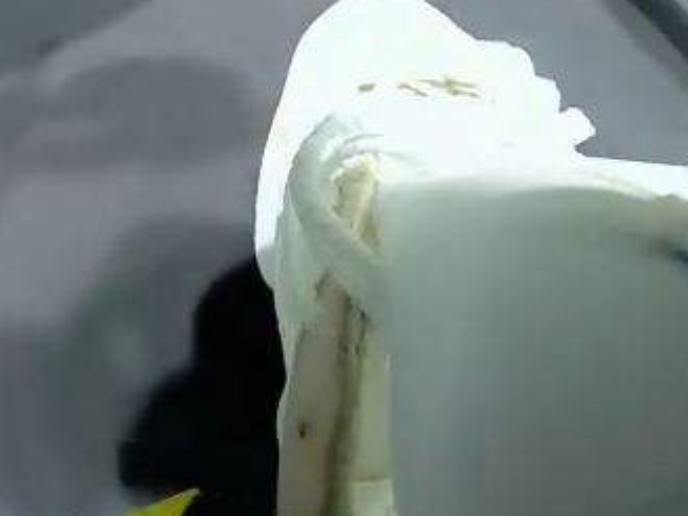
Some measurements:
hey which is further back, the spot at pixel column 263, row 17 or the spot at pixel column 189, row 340 spot at pixel column 263, row 17
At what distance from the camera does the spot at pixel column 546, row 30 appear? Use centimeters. 23.3
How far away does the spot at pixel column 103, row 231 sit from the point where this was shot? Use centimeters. 17.3
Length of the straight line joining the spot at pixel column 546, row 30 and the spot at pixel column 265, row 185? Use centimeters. 20.3
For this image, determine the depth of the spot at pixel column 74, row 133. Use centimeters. 18.7
